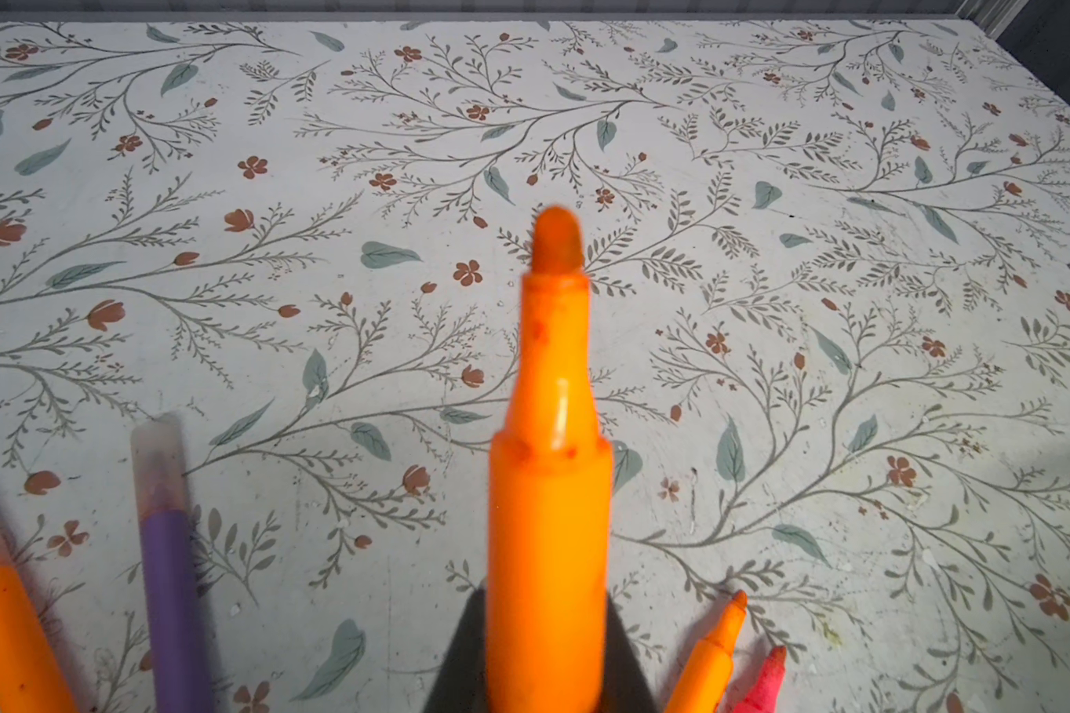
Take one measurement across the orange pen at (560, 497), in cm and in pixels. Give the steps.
Real span ≈ 1.4 cm
Opposite edges: (489, 496), (608, 499)
Apparent span = √((608 - 489)² + (499 - 496)²) = 119 px
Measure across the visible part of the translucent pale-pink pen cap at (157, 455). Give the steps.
Real span ≈ 3.8 cm
Opposite edges: (153, 419), (164, 510)
Apparent span = √((164 - 153)² + (510 - 419)²) = 92 px
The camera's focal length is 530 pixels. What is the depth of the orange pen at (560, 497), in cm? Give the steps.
Depth = focal length × real span / apparent span = 530 × 1.4 / 119 = 6.2 cm
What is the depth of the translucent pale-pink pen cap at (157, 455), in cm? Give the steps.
Depth = focal length × real span / apparent span = 530 × 3.8 / 92 = 21.9 cm
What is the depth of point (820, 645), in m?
0.219
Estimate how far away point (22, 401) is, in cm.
22.3
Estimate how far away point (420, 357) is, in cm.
26.2
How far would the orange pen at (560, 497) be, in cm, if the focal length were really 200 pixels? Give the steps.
Depth = focal length × real span / apparent span = 200 × 1.4 / 119 = 2.4 cm
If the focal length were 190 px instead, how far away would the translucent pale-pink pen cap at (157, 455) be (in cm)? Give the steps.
Depth = focal length × real span / apparent span = 190 × 3.8 / 92 = 7.8 cm
